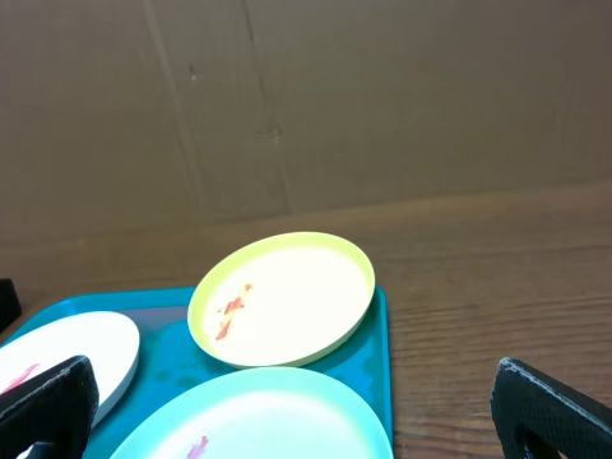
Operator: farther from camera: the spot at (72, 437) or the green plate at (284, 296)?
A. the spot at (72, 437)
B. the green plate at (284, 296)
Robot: B.
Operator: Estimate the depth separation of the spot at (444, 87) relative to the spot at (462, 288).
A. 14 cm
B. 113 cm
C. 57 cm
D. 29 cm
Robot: A.
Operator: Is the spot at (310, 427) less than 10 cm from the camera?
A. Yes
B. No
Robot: B.
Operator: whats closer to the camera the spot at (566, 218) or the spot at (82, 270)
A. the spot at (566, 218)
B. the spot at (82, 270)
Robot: A.
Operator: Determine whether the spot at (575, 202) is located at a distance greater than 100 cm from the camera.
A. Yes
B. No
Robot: B.
